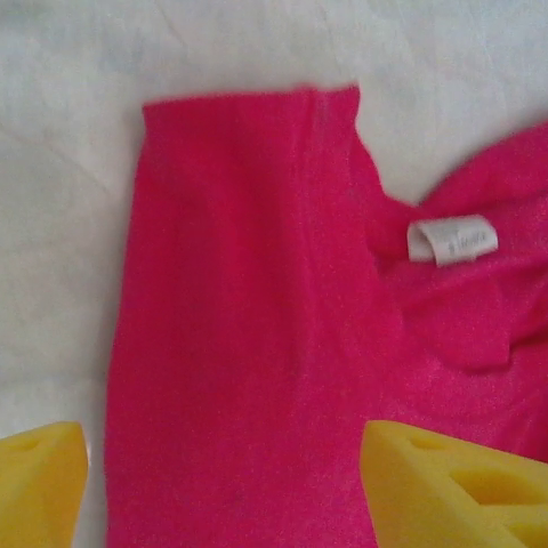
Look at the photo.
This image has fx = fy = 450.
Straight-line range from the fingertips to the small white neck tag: 0.141 metres.
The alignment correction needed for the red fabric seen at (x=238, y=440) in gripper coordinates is 0.006 metres right and 0.055 metres down.
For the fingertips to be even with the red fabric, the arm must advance 0.054 metres.
